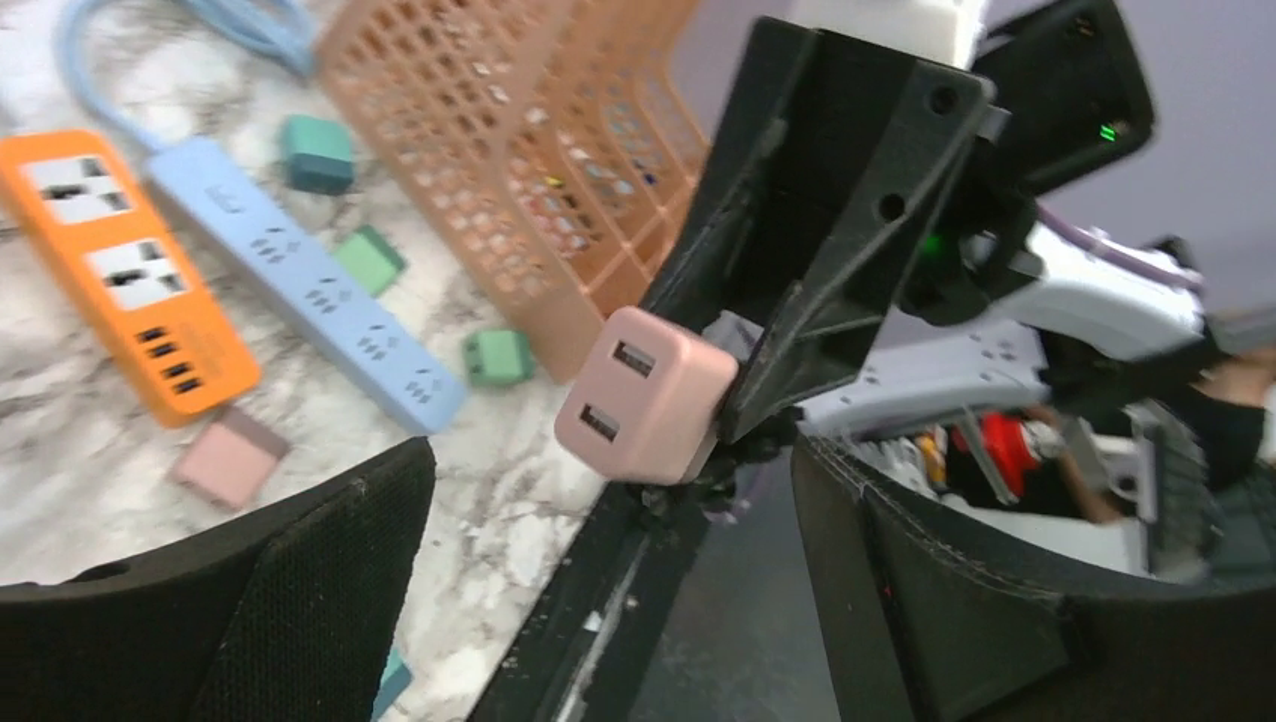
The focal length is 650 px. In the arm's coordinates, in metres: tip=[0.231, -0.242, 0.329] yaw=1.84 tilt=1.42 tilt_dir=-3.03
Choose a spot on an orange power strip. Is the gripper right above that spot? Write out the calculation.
Orange power strip: pixel (125, 274)
Where the gripper would land: (199, 597)
Gap right in the image ≈ -0.084 m
Gap up in the image ≈ 0.150 m
Image right, in the arm's axes = (cos(yaw), sin(yaw)) = (cos(1.84), sin(1.84)) = (-0.266, 0.964)
Image up, in the arm's axes = (-sin(yaw), cos(yaw)) = (-0.964, -0.266)
Move = gap right × image right + gap up × image up = -0.084 × (-0.266, 0.964) + 0.150 × (-0.964, -0.266) = (-0.122, -0.121) m
Goal = tip + move = (0.231, -0.242) + (-0.122, -0.121) = (0.109, -0.363) m
Length of the move = √((-0.122)² + (-0.121)²) = 0.172 m
Lined up (within 0.02 m)? 0.172 ≥ 0.02, so no
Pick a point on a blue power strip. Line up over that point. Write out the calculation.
Blue power strip: pixel (273, 251)
Where the gripper would land: (199, 597)
Gap right in the image ≈ -0.022 m, after correcting for the viewing angle (in raw pixels, the point is right of the landing spot)
Gap up in the image ≈ 0.198 m
Image right, in the arm's axes = (cos(yaw), sin(yaw)) = (cos(1.84), sin(1.84)) = (-0.266, 0.964)
Image up, in the arm's axes = (-sin(yaw), cos(yaw)) = (-0.964, -0.266)
Move = gap right × image right + gap up × image up = -0.022 × (-0.266, 0.964) + 0.198 × (-0.964, -0.266) = (-0.185, -0.074) m
Goal = tip + move = (0.231, -0.242) + (-0.185, -0.074) = (0.046, -0.316) m
Length of the move = √((-0.185)² + (-0.074)²) = 0.199 m
Lined up before moving (within 0.02 m)? 0.199 ≥ 0.02, so no
